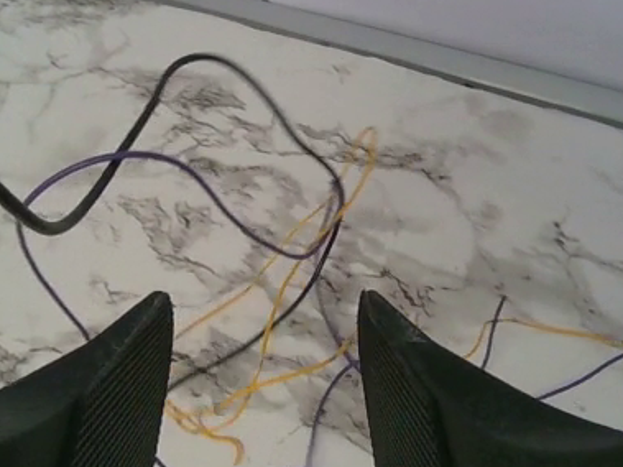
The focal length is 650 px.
Say which is more distant from the camera: the spot at pixel (87, 459) or the spot at pixel (477, 273).
spot at pixel (477, 273)
Find the distance between the spot at pixel (513, 323) and the spot at pixel (221, 137). Report lengths in m. Digits only.
0.210
Estimate the real-world distance between the spot at pixel (477, 273) and the spot at pixel (178, 83). Report lengths in m. Digits only.
0.242
Tell me if the spot at pixel (221, 137) is farther away than the spot at pixel (513, 323). True or false?
True.
